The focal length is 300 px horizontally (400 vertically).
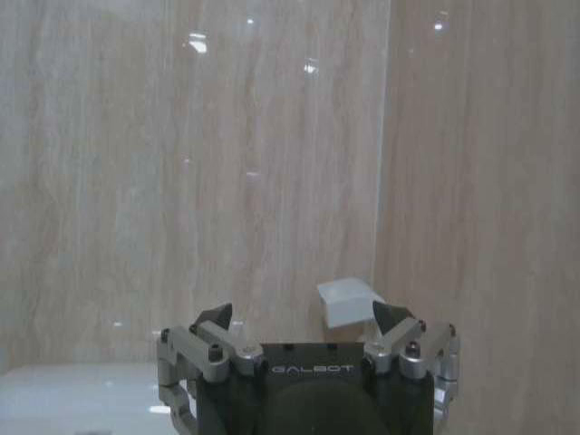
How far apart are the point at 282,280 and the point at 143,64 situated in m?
0.40

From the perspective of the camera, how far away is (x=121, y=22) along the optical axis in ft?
1.80

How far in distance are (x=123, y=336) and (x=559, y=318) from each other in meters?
0.61

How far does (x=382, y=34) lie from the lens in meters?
0.62

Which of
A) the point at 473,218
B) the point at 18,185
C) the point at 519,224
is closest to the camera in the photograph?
the point at 519,224

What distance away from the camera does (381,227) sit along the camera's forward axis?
598 mm

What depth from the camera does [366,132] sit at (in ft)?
1.98

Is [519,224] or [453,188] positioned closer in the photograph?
[519,224]

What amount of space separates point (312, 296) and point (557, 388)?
359mm

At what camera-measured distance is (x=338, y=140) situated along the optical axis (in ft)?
1.95

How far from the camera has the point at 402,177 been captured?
0.59 m

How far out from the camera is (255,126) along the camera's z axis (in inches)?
22.57

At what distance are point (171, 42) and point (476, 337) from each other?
627 mm

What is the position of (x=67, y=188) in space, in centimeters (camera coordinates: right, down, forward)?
(-40.1, -4.8, 51.8)

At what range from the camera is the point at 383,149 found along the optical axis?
0.61 m

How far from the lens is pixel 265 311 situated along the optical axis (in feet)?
1.82

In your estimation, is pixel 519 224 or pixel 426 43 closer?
pixel 519 224

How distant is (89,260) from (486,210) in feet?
2.06

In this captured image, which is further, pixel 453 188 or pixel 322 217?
pixel 322 217

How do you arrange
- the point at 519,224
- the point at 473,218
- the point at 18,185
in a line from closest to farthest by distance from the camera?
the point at 519,224
the point at 473,218
the point at 18,185

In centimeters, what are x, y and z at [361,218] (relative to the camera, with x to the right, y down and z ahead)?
(13.4, -0.7, 59.3)

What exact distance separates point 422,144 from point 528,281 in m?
0.26

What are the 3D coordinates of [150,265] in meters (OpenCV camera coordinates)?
(-0.258, 0.057, 0.531)
